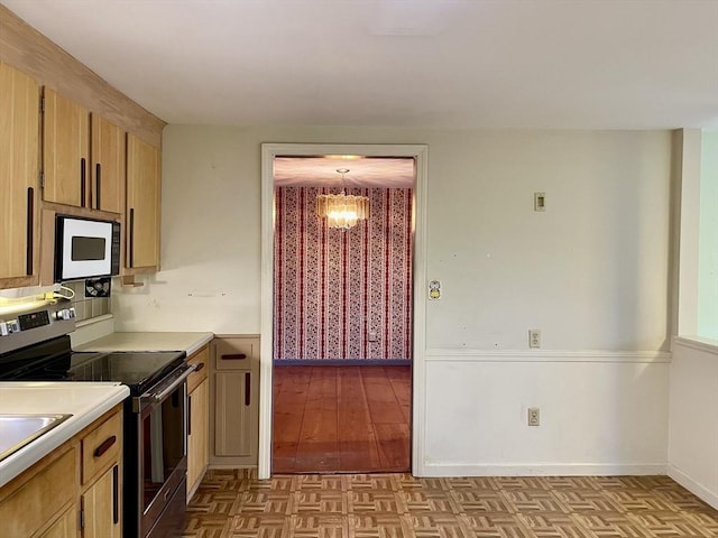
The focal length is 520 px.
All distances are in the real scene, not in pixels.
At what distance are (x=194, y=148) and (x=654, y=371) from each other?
3.15 m

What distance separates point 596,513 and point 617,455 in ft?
2.00

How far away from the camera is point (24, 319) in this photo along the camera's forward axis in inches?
81.1

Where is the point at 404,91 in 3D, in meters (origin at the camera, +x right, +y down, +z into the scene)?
(0.21, -0.84, 2.44)

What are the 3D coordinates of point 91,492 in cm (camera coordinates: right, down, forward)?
(-87, 73, 167)

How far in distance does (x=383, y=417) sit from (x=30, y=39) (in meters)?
3.57

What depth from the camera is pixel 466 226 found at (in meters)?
3.17

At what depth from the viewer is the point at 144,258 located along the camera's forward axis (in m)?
2.90

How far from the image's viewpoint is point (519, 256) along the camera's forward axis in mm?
3184

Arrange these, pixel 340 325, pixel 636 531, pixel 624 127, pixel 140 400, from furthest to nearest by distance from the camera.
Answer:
pixel 340 325, pixel 624 127, pixel 636 531, pixel 140 400

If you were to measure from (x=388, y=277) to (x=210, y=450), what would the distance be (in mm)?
3513

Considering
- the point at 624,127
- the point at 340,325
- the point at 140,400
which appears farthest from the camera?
the point at 340,325

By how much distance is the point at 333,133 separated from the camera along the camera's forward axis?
3.14 metres

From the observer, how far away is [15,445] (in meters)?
1.30

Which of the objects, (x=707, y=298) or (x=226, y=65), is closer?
(x=226, y=65)

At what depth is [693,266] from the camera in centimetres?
312

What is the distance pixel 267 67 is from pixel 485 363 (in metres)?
2.11

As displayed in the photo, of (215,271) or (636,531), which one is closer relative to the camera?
(636,531)

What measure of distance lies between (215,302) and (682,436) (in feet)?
9.63

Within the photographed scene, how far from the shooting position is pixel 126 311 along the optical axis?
3.15 m

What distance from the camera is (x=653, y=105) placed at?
265cm

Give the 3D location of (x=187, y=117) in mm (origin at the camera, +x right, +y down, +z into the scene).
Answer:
(-980, -871, 2957)

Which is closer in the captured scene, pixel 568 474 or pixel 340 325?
pixel 568 474
